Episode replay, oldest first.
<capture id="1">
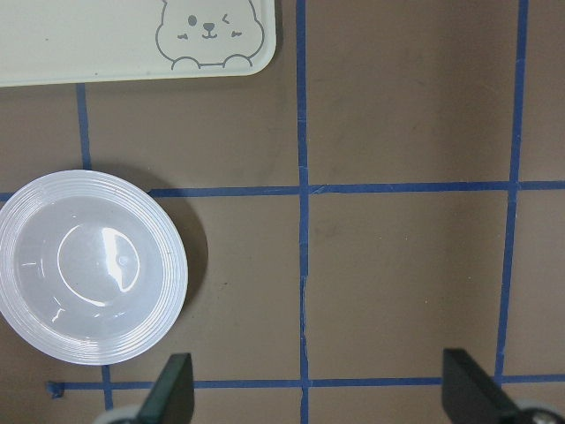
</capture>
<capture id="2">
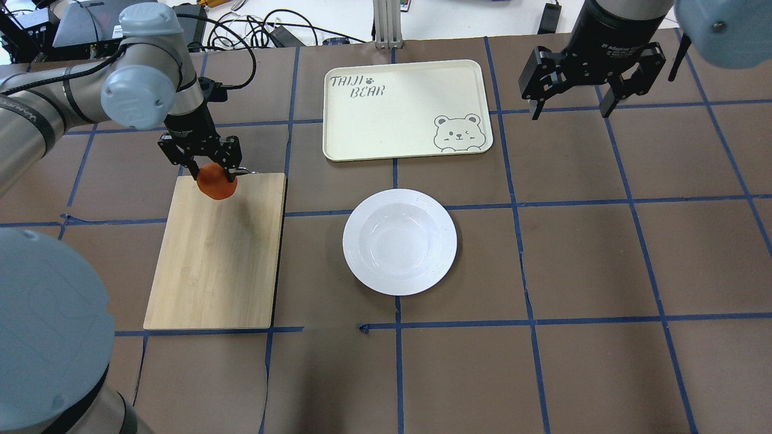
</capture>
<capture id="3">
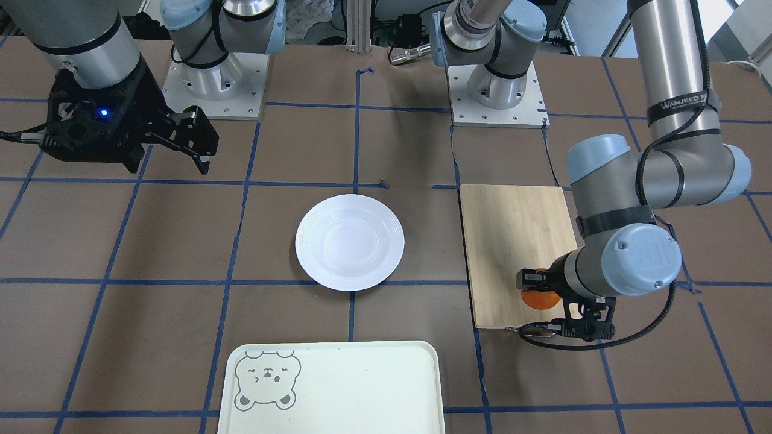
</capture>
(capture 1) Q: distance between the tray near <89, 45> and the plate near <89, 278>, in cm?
Close to 26.3 cm.
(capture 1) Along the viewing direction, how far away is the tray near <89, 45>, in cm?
Looks like 44.5 cm.
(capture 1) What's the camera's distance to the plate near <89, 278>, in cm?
Roughly 48.3 cm.
